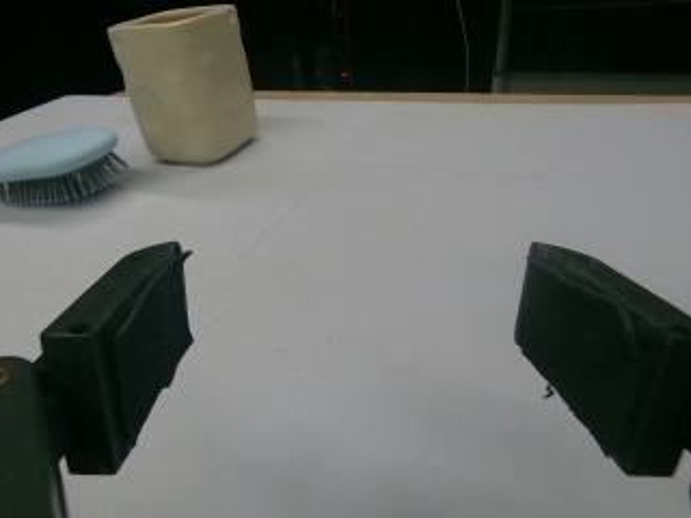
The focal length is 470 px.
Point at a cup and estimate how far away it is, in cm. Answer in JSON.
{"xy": [175, 48], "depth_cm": 32.9}
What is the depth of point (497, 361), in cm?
18.0
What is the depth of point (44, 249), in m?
0.30
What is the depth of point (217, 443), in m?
0.17
